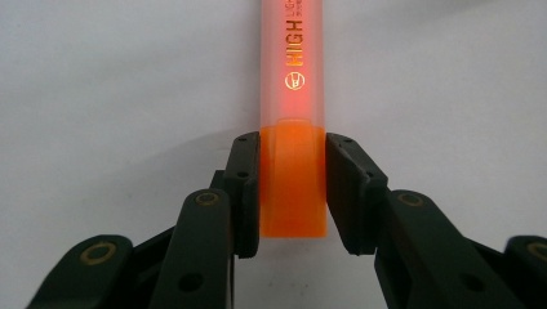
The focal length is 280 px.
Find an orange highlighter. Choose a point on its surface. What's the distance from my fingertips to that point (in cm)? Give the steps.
Where the fingertips would meet: pixel (298, 159), depth: about 11.2 cm
Orange highlighter: pixel (293, 202), depth: about 9.1 cm
Ahead = object depth - fingertip depth = 9.1 - 11.2 = -2.1 cm
Right of the fingertips: about -0.3 cm
Down from the fingertips: about 1.4 cm
Total distance = sqrt(ahead^2 + right^2 + down^2) = sqrt((-2.1)^2 + (-0.3)^2 + 1.4^2) = 2.5 cm
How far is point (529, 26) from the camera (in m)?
0.149
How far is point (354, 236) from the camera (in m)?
0.080
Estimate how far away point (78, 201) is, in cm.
11.1
